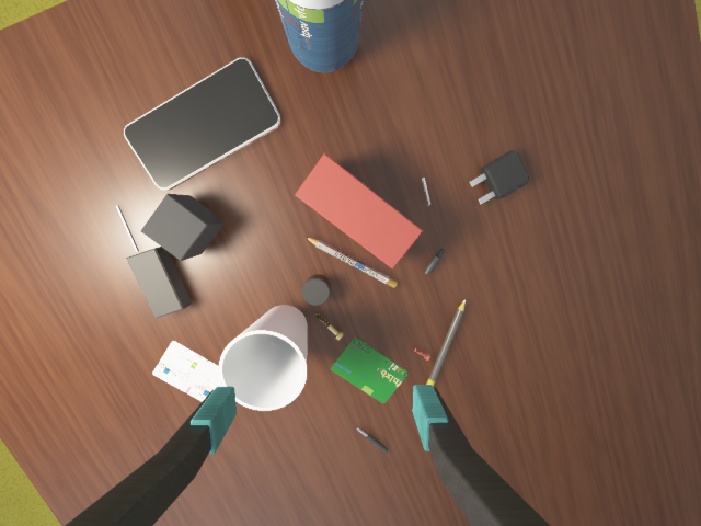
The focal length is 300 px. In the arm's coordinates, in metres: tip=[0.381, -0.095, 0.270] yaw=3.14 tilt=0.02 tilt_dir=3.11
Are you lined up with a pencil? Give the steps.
Pencil: at (354, 262)
Spot straight below the gripper: (336, 269)
Gap right in the image ≈ 0.021 m
Gap up in the image ≈ 0.010 m
Image right, in the arm's axes = (cos(yaw), sin(yaw)) = (cos(3.14), sin(3.14)) = (-1.000, 0.002)
Image up, in the arm's axes = (-sin(yaw), cos(yaw)) = (-0.002, -1.000)
Move = gap right × image right + gap up × image up = 0.021 × (-1.000, 0.002) + 0.010 × (-0.002, -1.000) = (-0.021, -0.010) m
Goal = tip + move = (0.381, -0.095) + (-0.021, -0.010) = (0.360, -0.105) m
Distance to move = √((-0.021)² + (-0.010)²) = 0.023 m
Lined up (within 0.02 m)? 0.023 ≥ 0.02, so no
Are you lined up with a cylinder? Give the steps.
Cylinder: at (317, 289)
Spot straight below the gripper: (336, 269)
Gap right in the image ≈ -0.021 m
Gap up in the image ≈ -0.018 m
Image right, in the arm's axes = (cos(yaw), sin(yaw)) = (cos(3.14), sin(3.14)) = (-1.000, 0.002)
Image up, in the arm's axes = (-sin(yaw), cos(yaw)) = (-0.002, -1.000)
Move = gap right × image right + gap up × image up = -0.021 × (-1.000, 0.002) + (-0.018) × (-0.002, -1.000) = (0.021, 0.018) m
Goal = tip + move = (0.381, -0.095) + (0.021, 0.018) = (0.402, -0.077) m
Distance to move = √(0.021² + 0.018²) = 0.028 m
Lined up (within 0.02 m)? 0.028 ≥ 0.02, so no
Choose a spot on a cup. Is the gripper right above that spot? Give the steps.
Cup: at (267, 359)
Spot straight below the gripper: (336, 269)
Gap right in the image ≈ -0.077 m
Gap up in the image ≈ -0.094 m
Image right, in the arm's axes = (cos(yaw), sin(yaw)) = (cos(3.14), sin(3.14)) = (-1.000, 0.002)
Image up, in the arm's axes = (-sin(yaw), cos(yaw)) = (-0.002, -1.000)
Move = gap right × image right + gap up × image up = -0.077 × (-1.000, 0.002) + (-0.094) × (-0.002, -1.000) = (0.077, 0.094) m
Goal = tip + move = (0.381, -0.095) + (0.077, 0.094) = (0.458, -0.001) m
Distance to move = √(0.077² + 0.094²) = 0.122 m
Lined up (within 0.02 m)? 0.122 ≥ 0.02, so no
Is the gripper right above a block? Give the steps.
Block: at (358, 212)
Spot straight below the gripper: (336, 269)
Gap right in the image ≈ 0.023 m
Gap up in the image ≈ 0.068 m
Image right, in the arm's axes = (cos(yaw), sin(yaw)) = (cos(3.14), sin(3.14)) = (-1.000, 0.002)
Image up, in the arm's axes = (-sin(yaw), cos(yaw)) = (-0.002, -1.000)
Move = gap right × image right + gap up × image up = 0.023 × (-1.000, 0.002) + 0.068 × (-0.002, -1.000) = (-0.023, -0.068) m
Goal = tip + move = (0.381, -0.095) + (-0.023, -0.068) = (0.358, -0.163) m
Distance to move = √((-0.023)² + (-0.068)²) = 0.072 m
Lined up (within 0.02 m)? 0.072 ≥ 0.02, so no
